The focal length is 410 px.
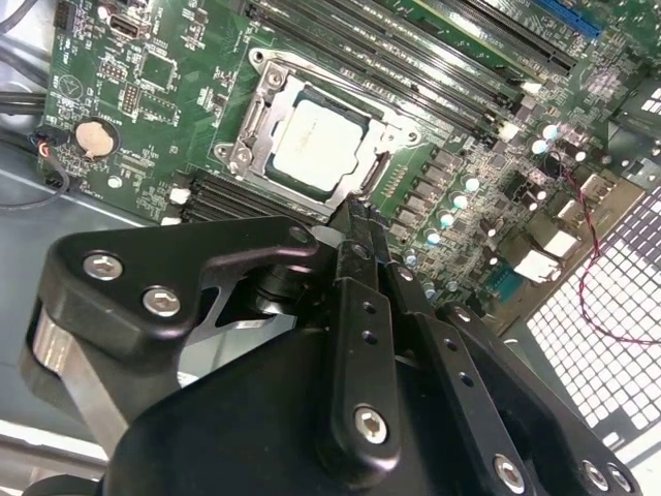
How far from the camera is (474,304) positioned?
28.5 centimetres

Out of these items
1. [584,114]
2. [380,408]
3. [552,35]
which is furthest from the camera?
[584,114]

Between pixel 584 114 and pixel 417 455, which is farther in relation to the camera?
pixel 584 114

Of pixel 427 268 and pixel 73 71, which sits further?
pixel 427 268

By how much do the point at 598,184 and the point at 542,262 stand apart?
0.176ft

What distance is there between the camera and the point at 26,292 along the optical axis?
181 millimetres

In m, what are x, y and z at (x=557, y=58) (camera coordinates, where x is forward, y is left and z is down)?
(0.203, -0.114, -0.094)

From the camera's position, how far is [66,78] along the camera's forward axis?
0.706ft

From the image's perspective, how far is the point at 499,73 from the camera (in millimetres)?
211

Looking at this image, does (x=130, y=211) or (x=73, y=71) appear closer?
(x=73, y=71)

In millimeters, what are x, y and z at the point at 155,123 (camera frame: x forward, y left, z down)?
(228, 97, -69)

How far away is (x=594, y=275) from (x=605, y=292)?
0.54 inches

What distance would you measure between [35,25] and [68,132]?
0.181 ft

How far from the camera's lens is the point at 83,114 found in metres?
0.225

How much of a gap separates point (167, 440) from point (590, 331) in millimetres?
226

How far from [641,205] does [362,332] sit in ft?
0.687

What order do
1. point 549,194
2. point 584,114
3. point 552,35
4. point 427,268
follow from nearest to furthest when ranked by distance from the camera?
point 552,35, point 584,114, point 549,194, point 427,268

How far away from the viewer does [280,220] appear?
0.365 ft

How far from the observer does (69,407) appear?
0.077 metres

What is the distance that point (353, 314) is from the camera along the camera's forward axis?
3.41 inches

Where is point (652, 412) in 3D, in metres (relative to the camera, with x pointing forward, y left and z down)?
(0.173, -0.138, 0.071)

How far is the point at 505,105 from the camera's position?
0.701 feet

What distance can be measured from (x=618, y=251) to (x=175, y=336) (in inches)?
9.20
